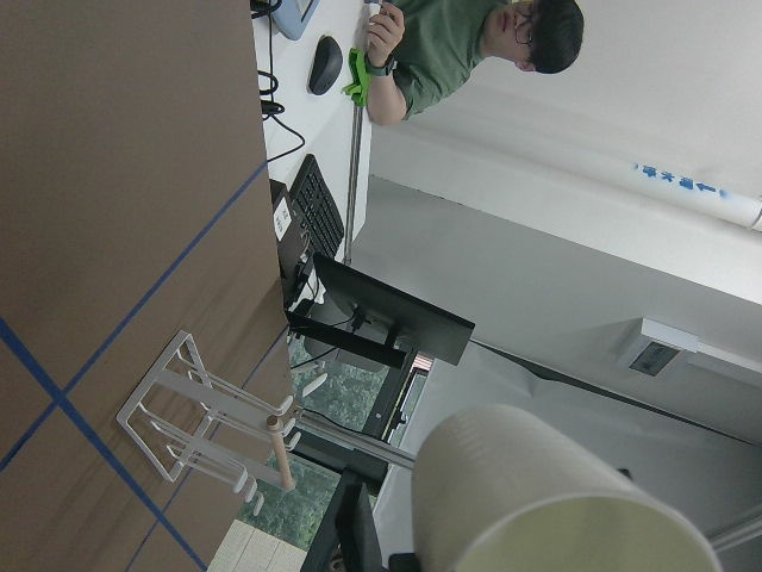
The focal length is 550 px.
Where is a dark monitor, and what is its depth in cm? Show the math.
Position in the image: (437, 333)
Edge pixels: (325, 286), (463, 348)
Size in pixels = sqrt((463 - 325)^2 + (348 - 286)^2) = 151 px
True size ≈ 30.9 cm
Distance = focal length * true size / size in pixels = 550 * 30.9 / 151 = 112.5 cm
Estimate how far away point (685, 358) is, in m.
2.426
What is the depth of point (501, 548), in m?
0.237
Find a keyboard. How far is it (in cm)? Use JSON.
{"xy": [318, 217], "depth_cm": 129.9}
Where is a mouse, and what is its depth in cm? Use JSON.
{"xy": [326, 64], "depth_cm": 103.5}
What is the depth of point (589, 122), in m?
2.593
